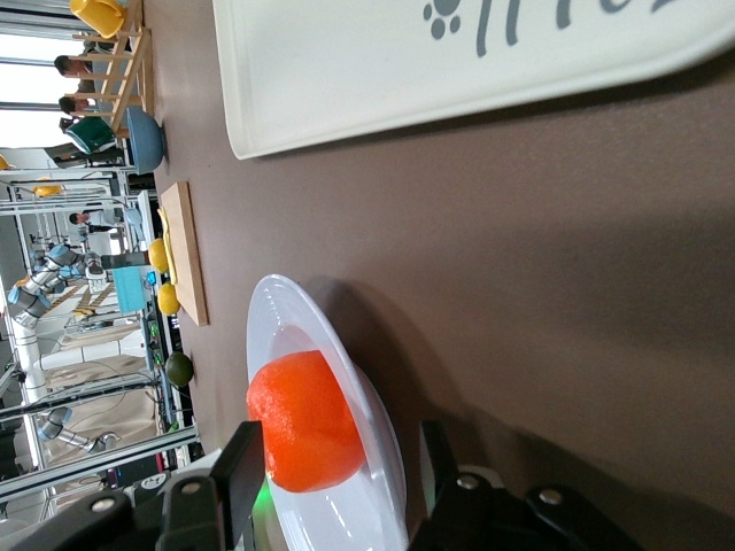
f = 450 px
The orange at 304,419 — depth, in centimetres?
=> It's about 21.1 centimetres away.
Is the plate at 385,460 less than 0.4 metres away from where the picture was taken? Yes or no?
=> Yes
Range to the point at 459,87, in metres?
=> Estimated at 0.145 metres.
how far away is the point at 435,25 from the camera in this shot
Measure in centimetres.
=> 15.1 centimetres from the camera.
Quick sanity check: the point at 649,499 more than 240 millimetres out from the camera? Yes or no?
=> No
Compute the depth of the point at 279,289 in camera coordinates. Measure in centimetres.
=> Around 24.7 centimetres.
